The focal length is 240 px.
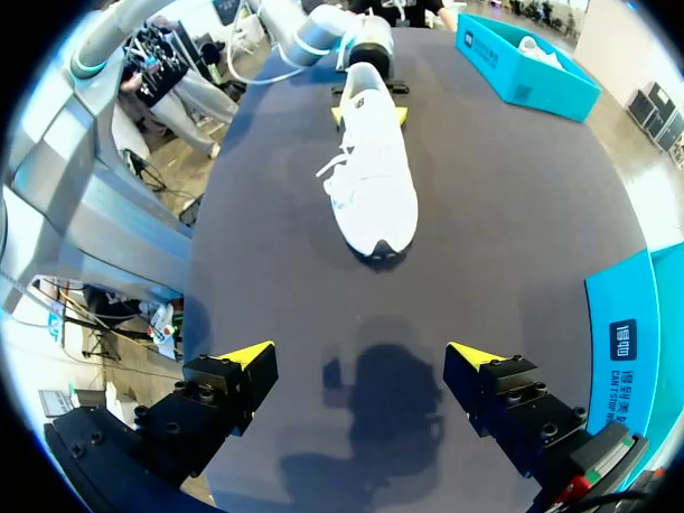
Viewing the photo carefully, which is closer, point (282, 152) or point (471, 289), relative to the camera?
point (471, 289)

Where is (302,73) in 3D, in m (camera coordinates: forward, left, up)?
(0.494, 0.119, 0.497)

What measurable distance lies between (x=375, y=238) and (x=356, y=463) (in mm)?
278

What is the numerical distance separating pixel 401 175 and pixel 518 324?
237 mm

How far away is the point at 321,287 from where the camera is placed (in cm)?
29.2

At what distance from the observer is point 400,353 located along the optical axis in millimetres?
248

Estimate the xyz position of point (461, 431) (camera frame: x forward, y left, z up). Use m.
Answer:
(0.198, -0.140, -0.213)

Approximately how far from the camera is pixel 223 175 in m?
0.401

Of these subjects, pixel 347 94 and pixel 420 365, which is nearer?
pixel 420 365

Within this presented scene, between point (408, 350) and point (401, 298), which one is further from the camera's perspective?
point (401, 298)

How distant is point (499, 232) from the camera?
0.268 metres

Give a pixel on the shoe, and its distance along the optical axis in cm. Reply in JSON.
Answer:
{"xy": [374, 176], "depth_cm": 24.4}

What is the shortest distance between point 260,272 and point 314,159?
199mm

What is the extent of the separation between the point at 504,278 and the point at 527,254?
5.6 centimetres

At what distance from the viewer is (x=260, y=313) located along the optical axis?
297mm

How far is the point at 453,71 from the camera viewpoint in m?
0.408

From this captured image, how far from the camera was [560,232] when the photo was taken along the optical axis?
24.5 centimetres

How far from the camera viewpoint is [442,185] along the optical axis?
30.6 cm
